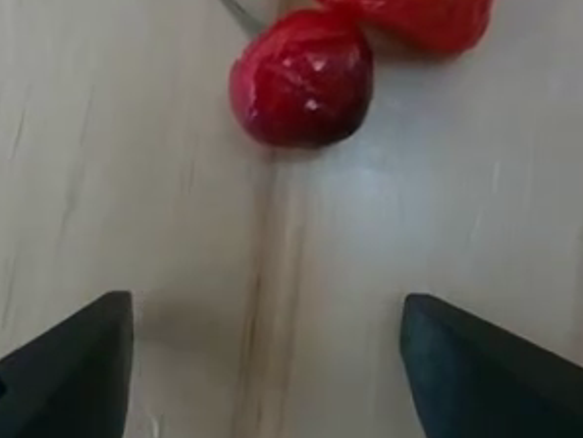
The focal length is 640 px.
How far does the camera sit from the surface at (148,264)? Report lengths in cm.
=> 11.1 cm
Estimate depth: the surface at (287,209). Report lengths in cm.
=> 11.3 cm
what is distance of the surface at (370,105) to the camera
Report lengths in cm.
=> 10.5 cm
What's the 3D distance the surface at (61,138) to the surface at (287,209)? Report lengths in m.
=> 0.043 m
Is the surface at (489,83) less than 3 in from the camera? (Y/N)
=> N
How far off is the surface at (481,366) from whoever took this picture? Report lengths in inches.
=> 3.3 in
